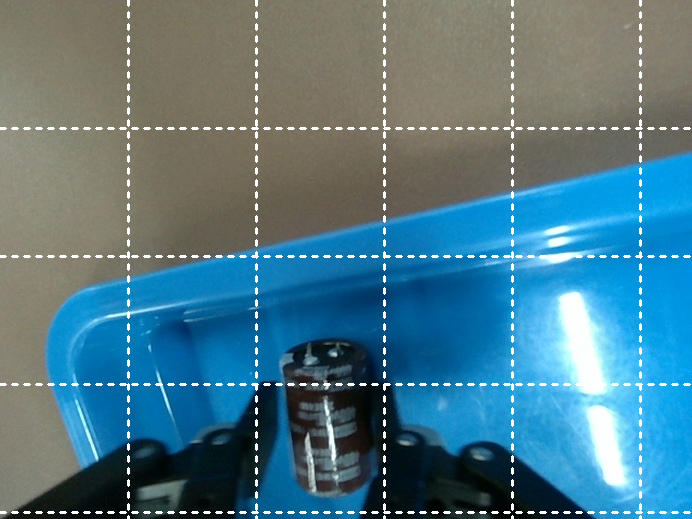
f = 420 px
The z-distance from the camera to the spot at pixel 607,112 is 124 millimetres.
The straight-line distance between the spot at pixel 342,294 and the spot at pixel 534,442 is 86 millimetres.
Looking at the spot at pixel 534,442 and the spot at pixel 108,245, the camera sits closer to the spot at pixel 534,442.
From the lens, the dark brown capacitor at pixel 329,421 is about 135 millimetres away.
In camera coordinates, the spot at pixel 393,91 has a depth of 138 millimetres.
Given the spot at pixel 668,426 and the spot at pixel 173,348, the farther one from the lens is the spot at pixel 173,348.
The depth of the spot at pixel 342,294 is 153 millimetres.
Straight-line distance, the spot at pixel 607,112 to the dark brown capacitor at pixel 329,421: 128 millimetres.
